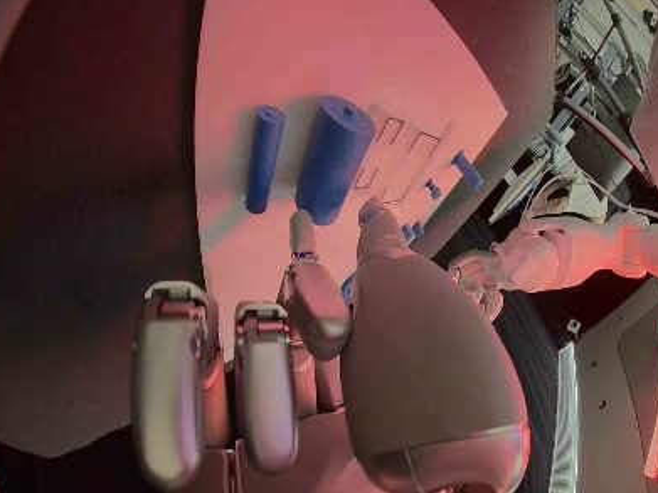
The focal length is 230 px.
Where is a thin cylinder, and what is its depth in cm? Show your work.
Pixel: (263, 155)
Edges: (254, 212), (272, 106)
Size in pixels = sqrt((272 - 254)**2 + (212 - 106)**2) = 108 px
Real size ~ 4.9 cm
Depth = focal length * real size / size in pixels = 230 * 4.9 / 108 = 10.4 cm
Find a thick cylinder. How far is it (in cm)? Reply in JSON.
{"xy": [334, 155], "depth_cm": 11.0}
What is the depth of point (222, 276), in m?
0.168
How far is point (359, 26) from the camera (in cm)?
8.7
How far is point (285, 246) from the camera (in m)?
0.195
